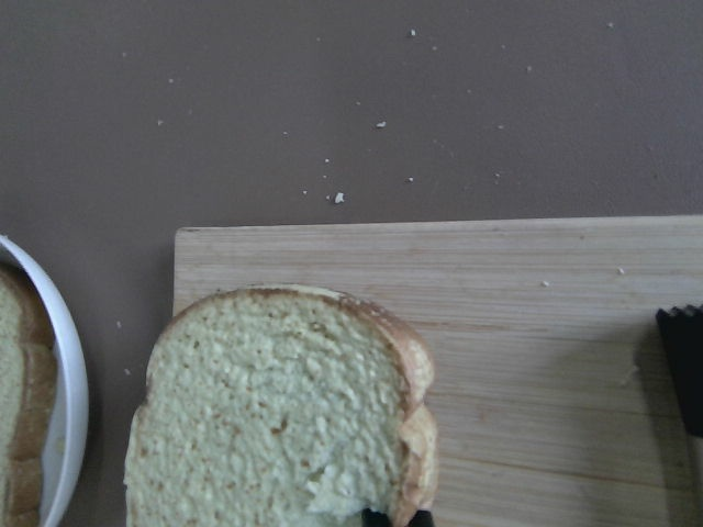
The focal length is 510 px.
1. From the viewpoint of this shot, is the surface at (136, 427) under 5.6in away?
no
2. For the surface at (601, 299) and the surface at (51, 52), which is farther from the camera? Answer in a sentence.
Of the surface at (601, 299) and the surface at (51, 52), the camera is farther from the surface at (51, 52).
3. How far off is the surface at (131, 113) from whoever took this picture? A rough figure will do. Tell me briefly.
The depth of the surface at (131, 113) is 12in.
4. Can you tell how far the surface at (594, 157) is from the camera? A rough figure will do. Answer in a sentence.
Along the camera's viewing axis, the surface at (594, 157) is 8in out.
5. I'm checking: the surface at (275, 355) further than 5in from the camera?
yes
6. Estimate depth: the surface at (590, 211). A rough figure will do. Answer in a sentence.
The distance between the camera and the surface at (590, 211) comes out to 8in.
